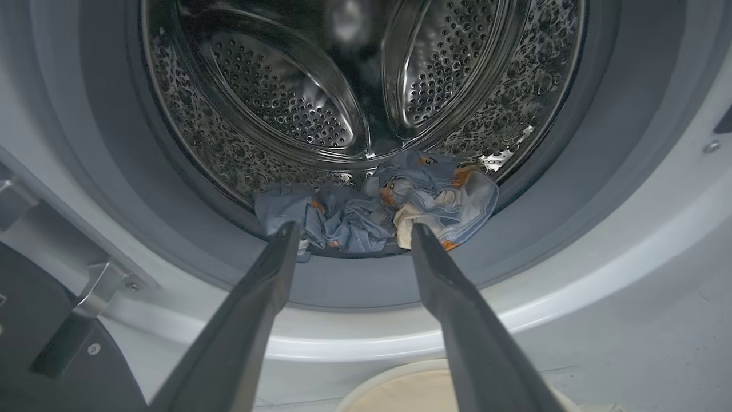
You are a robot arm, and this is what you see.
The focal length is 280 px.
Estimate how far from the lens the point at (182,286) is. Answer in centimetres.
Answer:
22.4 cm
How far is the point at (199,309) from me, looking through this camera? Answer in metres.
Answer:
0.251 m
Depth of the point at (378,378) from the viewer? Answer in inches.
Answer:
13.1 in
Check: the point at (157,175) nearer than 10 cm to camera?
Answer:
no
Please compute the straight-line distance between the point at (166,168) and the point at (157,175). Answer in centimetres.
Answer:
1.3 cm
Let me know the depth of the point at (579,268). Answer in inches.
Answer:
8.7 in
